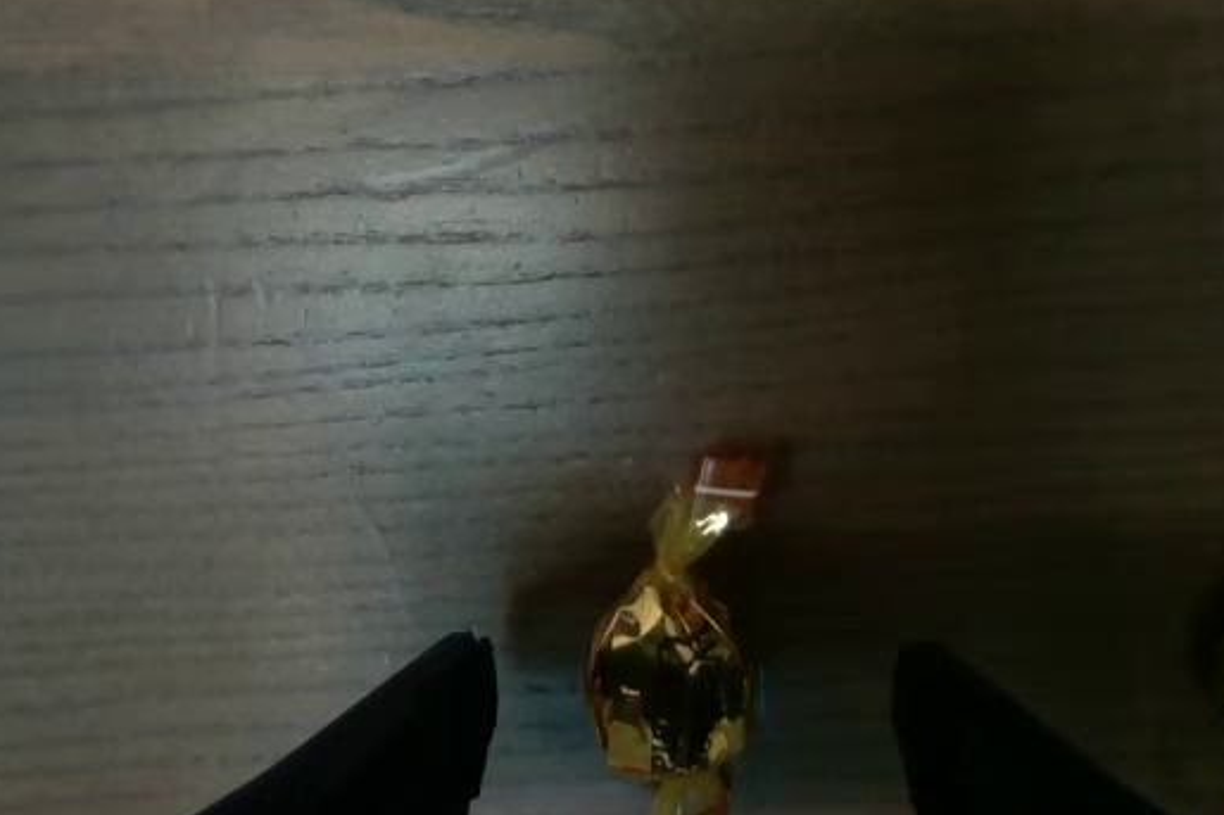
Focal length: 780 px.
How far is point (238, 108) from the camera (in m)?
0.091
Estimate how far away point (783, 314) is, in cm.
9.6
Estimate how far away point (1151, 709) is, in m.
0.106
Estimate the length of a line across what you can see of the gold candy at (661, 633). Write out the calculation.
Real size ≈ 1.7 cm
Endpoints: (595, 630), (735, 637)
Size in the image = √((735 − 595)² + (637 − 630)²) = 140 px
